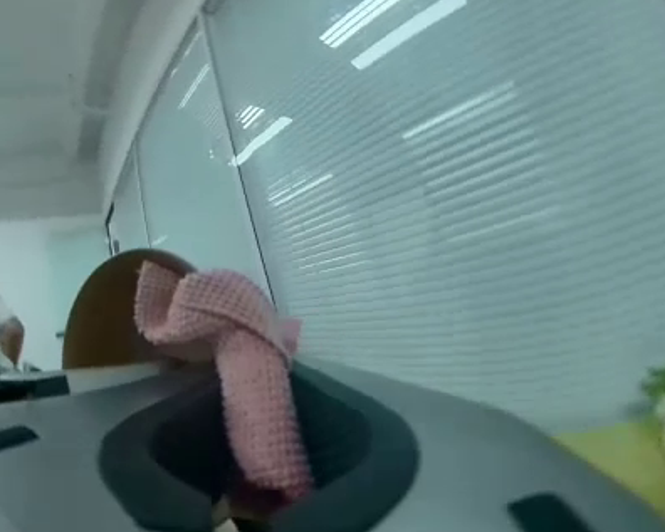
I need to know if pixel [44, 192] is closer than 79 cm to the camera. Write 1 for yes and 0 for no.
0
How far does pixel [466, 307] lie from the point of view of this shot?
46.0 cm
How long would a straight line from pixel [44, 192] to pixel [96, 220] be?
82.3 cm
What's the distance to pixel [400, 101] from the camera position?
43.2 cm
